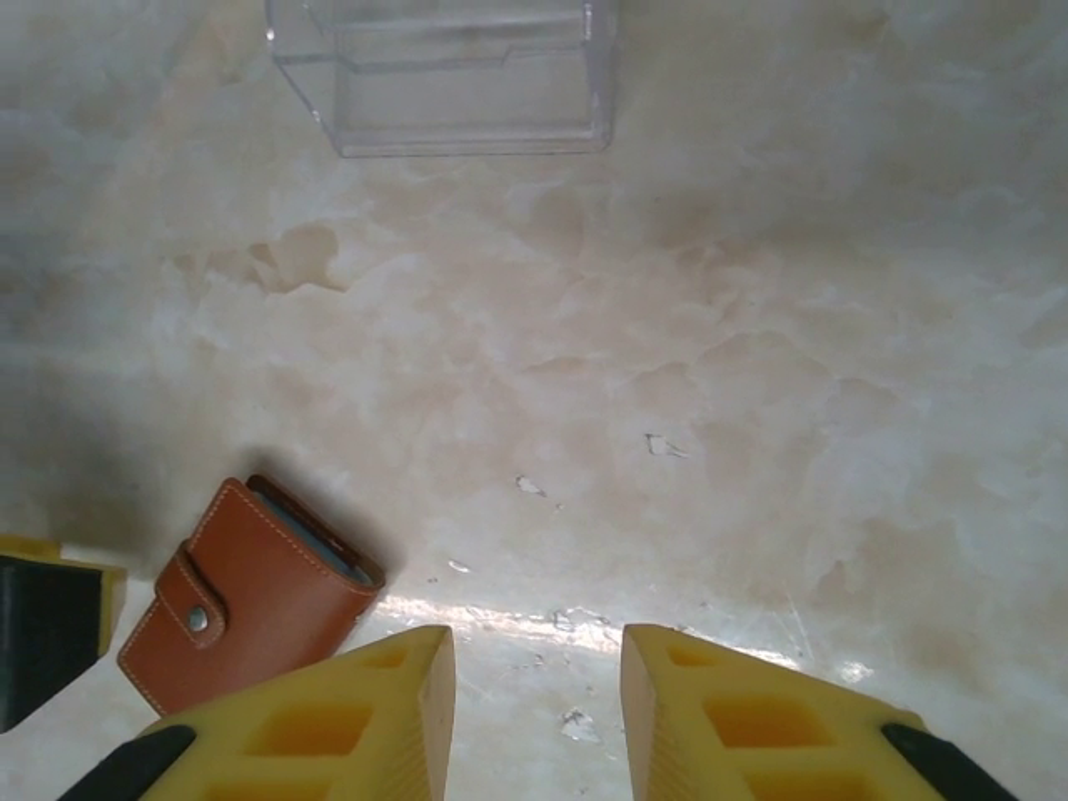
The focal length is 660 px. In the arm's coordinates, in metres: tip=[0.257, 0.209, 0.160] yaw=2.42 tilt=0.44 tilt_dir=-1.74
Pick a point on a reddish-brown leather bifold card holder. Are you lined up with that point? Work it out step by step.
Reddish-brown leather bifold card holder: at (264, 591)
Spot straight below the gripper: (634, 471)
Error right in the picture ≈ -0.138 m
Error up in the picture ≈ -0.047 m
Picture right, in the arm's axes = (cos(yaw), sin(yaw)) = (cos(2.42), sin(2.42)) = (-0.751, 0.661)
Picture up, in the arm's axes = (-sin(yaw), cos(yaw)) = (-0.661, -0.751)
Move = error right * picture right + error up * picture up = -0.138 * (-0.751, 0.661) + (-0.047) * (-0.661, -0.751) = (0.135, -0.056) m
Target = tip + move = (0.257, 0.209) + (0.135, -0.056) = (0.392, 0.153) m
Distance to move = sqrt(0.135^2 + (-0.056)^2) = 0.146 m
Lined up (within 0.02 m)? 0.146 >= 0.02, so no
